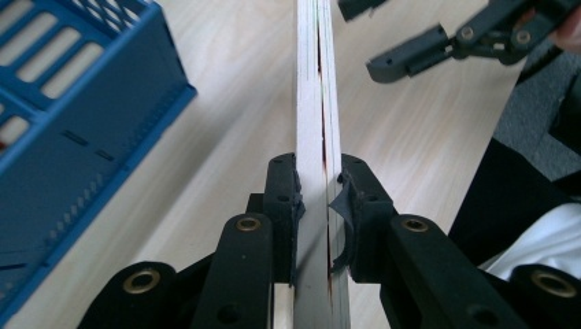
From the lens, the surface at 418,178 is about 26 cm away.
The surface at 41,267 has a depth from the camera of 20 cm.
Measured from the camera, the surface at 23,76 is 24 cm away.
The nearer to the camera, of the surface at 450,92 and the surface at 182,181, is the surface at 182,181.
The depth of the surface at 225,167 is 24 cm.
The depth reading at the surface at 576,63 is 107 cm.
